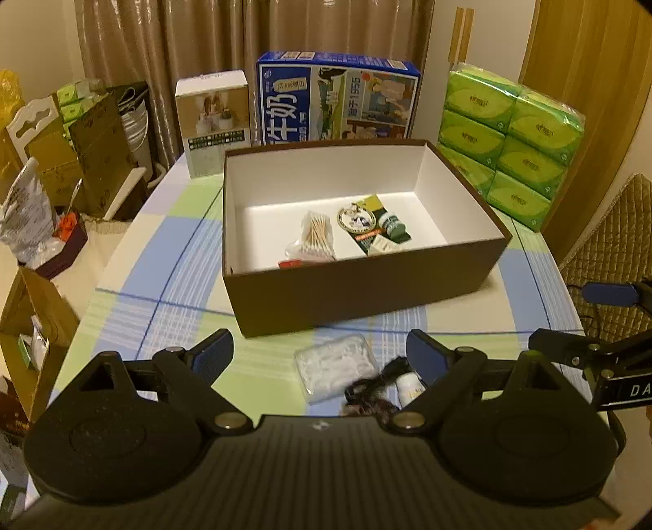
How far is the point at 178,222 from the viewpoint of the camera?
0.47 metres

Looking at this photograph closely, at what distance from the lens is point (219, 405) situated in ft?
0.22

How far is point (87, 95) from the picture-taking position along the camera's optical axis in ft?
2.79

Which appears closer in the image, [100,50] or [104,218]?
[104,218]

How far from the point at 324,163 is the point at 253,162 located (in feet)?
0.37

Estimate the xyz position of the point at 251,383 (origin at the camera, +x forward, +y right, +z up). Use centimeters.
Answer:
(31.3, -7.7, -13.8)

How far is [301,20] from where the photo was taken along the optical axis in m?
1.07

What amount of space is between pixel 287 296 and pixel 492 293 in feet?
1.03

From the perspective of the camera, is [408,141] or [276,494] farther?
[408,141]

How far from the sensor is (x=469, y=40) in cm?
67.2

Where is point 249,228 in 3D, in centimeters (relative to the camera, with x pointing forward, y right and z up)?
(47.1, -11.3, 5.0)

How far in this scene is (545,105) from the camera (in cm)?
35.1

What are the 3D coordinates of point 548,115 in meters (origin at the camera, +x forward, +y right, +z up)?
(0.350, 0.374, 0.235)

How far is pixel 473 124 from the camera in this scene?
1.531 feet

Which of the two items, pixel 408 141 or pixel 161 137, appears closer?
pixel 408 141

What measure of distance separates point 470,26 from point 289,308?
97.0cm

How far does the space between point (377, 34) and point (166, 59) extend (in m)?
1.02

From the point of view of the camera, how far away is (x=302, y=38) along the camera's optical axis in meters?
1.14

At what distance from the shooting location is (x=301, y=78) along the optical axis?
1.461 ft

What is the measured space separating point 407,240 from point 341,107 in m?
0.26

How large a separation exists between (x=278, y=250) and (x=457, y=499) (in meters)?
0.42

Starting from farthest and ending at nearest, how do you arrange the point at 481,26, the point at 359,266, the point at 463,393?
the point at 481,26
the point at 359,266
the point at 463,393

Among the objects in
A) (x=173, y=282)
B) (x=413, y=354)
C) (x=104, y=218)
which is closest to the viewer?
(x=413, y=354)
